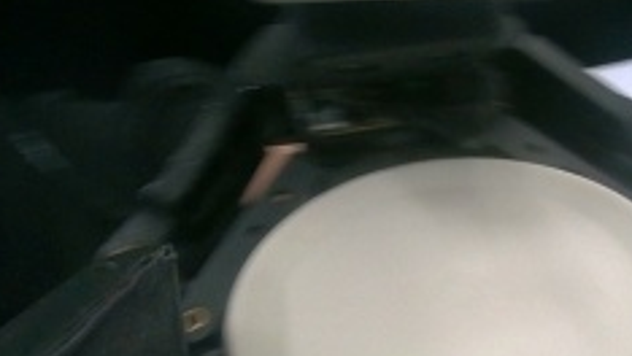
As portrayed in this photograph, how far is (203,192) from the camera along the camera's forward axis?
0.143 m

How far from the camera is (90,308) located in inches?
2.83

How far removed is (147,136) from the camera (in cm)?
30.4

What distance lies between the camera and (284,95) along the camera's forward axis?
0.473ft

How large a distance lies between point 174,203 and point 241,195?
21 mm

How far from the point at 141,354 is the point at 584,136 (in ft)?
0.353

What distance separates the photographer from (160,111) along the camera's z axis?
0.995ft

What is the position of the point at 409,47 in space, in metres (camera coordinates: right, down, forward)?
(0.019, -0.026, 0.116)

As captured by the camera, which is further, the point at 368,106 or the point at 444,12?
the point at 368,106

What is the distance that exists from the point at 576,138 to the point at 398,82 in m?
0.045

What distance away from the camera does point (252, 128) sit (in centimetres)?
15.1

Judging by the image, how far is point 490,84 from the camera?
134 mm

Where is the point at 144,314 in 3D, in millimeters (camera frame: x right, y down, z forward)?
(-22, 18, 79)

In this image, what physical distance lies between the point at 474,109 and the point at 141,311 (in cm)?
8.7

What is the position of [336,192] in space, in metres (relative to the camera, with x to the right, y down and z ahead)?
(0.005, 0.003, 0.129)

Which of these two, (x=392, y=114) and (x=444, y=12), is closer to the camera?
(x=444, y=12)

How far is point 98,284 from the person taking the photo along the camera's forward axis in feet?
0.255

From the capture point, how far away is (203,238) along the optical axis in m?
0.146

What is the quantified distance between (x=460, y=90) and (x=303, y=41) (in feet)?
0.126
